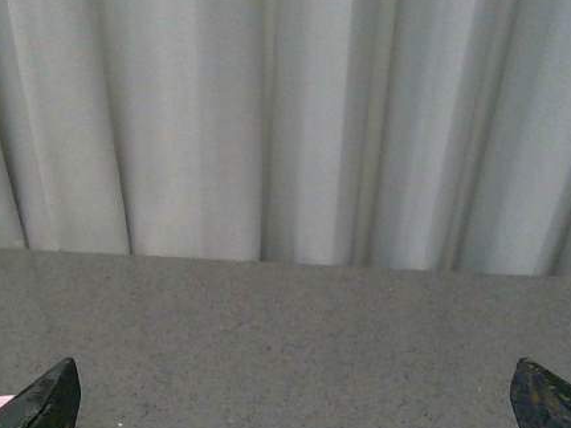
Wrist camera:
the spot at pixel (421, 111) distance from viewpoint: 62.6 cm
Euclidean distance the spot at pixel (343, 380) to the spot at pixel (474, 304): 21.3 cm
the spot at pixel (474, 304) distance to camera: 62.3 cm
the spot at pixel (501, 345) z distance from camera: 55.7 cm
the spot at pixel (343, 380) vs the spot at pixel (516, 236) nearer: the spot at pixel (343, 380)
